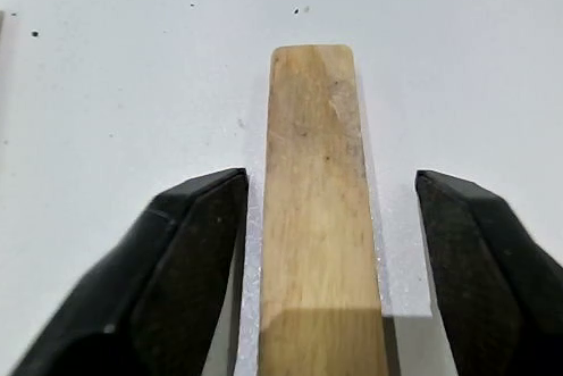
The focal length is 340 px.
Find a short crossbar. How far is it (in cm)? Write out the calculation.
Position in the image: (312, 239)
Endpoints: (263, 227), (372, 227)
Span in pixels = 372 − 263 = 109 px
Actual span ≈ 2.7 cm
Depth = focal length × actual span / span in pixels = 340 × 2.7 / 109 = 8.4 cm
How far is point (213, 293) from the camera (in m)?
0.084
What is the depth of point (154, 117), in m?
0.115
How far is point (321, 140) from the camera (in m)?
0.096
